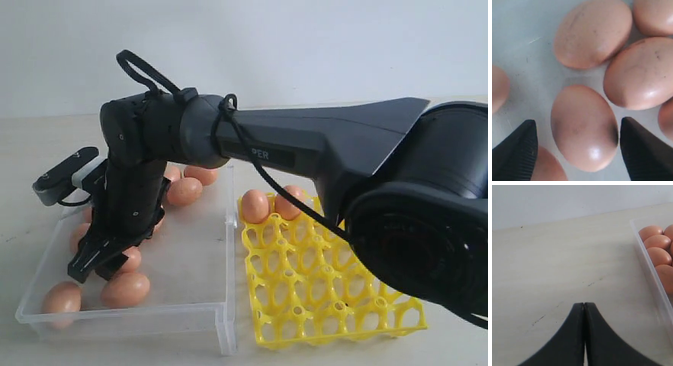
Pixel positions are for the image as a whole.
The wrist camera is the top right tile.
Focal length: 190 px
what's the in-plane offset to the single egg seen at x=584, y=127 from the tool tip's line
Tell me briefly.
It needs 0.1 inches right and 0.4 inches up.
From this vantage point, how far off is the single egg seen at x=584, y=127? Tell me briefly.
About 4.2 inches from the camera.
